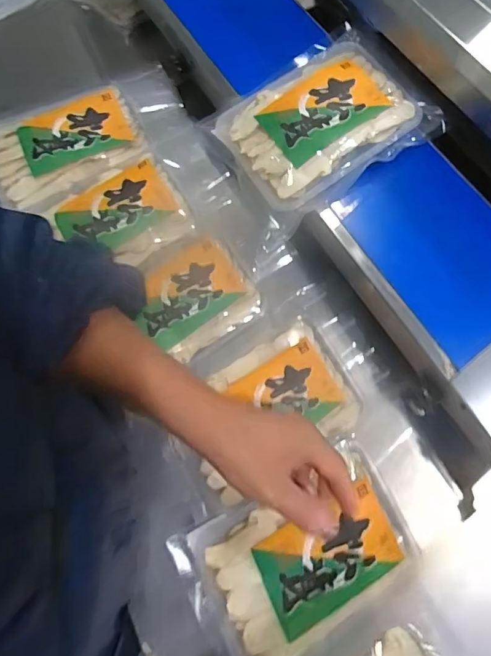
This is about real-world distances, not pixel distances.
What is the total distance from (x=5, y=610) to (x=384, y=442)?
1.149ft

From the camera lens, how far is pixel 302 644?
489mm

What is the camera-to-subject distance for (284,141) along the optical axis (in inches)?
16.23

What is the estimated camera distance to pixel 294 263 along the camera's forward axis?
1.842 ft

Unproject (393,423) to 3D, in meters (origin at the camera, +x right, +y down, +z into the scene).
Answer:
(0.171, 0.094, 0.532)

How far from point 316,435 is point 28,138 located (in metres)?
0.49

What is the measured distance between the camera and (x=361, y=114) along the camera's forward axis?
1.282 ft

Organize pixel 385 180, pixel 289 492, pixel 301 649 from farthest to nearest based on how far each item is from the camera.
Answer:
pixel 301 649
pixel 385 180
pixel 289 492

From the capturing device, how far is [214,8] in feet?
2.15

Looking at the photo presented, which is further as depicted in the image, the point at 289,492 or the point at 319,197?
the point at 319,197

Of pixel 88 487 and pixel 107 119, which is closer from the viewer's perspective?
pixel 88 487

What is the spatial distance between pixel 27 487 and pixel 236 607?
276 mm

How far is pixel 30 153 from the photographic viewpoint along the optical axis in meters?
0.58

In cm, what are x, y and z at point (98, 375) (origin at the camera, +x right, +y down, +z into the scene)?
(-9.4, 2.0, 37.3)

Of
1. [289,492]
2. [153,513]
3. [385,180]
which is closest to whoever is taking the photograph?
[289,492]

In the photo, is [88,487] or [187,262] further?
[187,262]

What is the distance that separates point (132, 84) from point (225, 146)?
26.0 cm

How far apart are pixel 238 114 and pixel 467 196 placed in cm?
25.0

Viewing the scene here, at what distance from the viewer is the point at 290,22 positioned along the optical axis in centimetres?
68.6

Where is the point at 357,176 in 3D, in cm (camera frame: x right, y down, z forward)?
(10.8, -14.9, 40.7)

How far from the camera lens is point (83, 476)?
0.43m

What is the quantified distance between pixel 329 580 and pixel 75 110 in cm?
57.7

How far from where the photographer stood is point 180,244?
54.9cm
